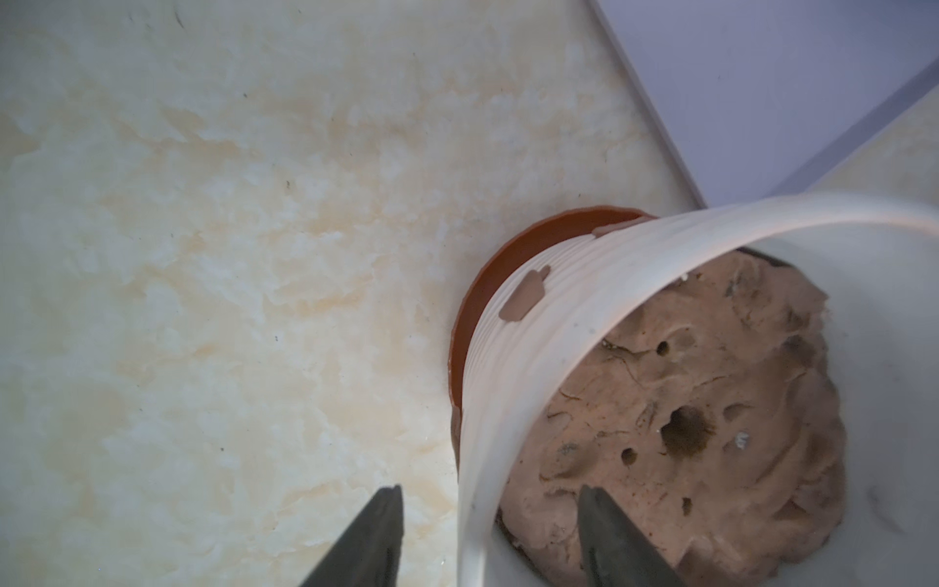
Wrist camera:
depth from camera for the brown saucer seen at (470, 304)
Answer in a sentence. The brown saucer seen at (470, 304) sits about 8.8 inches away.
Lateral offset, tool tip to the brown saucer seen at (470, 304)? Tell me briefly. Around 0.2 inches left.
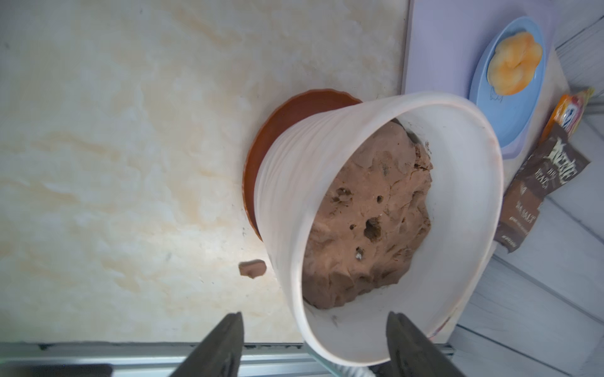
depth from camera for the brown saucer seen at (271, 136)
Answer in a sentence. The brown saucer seen at (271, 136) sits about 9.4 inches away.
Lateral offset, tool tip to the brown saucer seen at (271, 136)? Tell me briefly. Around 1.6 inches left.
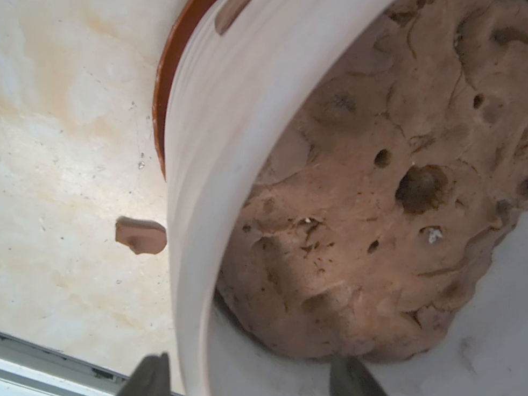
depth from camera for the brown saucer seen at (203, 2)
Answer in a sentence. The brown saucer seen at (203, 2) sits about 7.9 inches away.
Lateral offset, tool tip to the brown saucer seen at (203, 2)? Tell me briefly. Around 0.8 inches left.
